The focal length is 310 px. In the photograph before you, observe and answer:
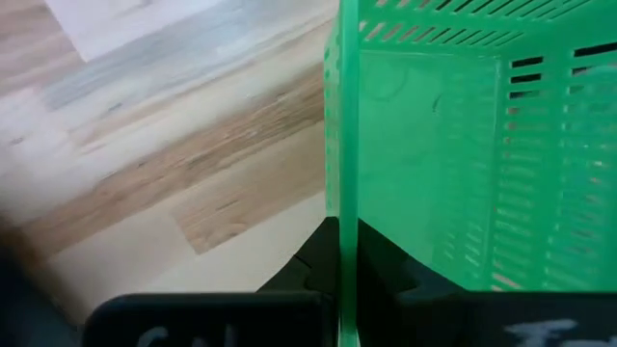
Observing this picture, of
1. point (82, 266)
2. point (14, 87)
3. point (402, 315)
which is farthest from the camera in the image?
point (82, 266)

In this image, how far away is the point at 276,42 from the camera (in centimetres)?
19.4

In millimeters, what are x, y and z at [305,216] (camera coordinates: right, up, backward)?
(-5, -28, -224)

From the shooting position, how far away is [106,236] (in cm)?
19.5

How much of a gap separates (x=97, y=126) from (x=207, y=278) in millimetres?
119

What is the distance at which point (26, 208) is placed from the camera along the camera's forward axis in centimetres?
18.1

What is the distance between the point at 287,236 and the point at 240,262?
0.124ft

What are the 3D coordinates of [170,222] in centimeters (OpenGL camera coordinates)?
(-9.2, -2.9, -20.2)

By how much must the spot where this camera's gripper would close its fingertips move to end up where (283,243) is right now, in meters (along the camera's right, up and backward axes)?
(-0.030, -0.029, -0.115)

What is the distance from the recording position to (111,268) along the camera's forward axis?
0.200m

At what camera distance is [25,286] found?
0.186 metres

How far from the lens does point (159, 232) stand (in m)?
0.202

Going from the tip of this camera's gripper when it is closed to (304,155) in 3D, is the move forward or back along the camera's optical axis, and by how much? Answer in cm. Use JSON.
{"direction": "forward", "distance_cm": 10.4}

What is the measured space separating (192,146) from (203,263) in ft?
0.267

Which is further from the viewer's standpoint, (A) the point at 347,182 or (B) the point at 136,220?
(B) the point at 136,220

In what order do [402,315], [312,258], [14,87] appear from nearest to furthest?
[402,315], [312,258], [14,87]

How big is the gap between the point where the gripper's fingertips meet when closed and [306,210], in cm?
11.5

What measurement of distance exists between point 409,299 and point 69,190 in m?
0.208

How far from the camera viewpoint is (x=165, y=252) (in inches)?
8.12

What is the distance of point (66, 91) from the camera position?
17.3 cm

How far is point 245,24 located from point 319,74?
2.14 inches

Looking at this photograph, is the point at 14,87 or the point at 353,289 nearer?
the point at 353,289

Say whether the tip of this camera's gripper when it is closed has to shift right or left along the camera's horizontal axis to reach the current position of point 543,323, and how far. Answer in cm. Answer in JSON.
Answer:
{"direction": "right", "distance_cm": 1.7}

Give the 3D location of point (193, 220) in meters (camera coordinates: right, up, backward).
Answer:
(-0.078, -0.029, -0.206)

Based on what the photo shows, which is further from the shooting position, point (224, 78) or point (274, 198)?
point (274, 198)

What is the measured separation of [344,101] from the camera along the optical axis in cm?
7.9

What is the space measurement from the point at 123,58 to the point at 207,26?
2.00 inches
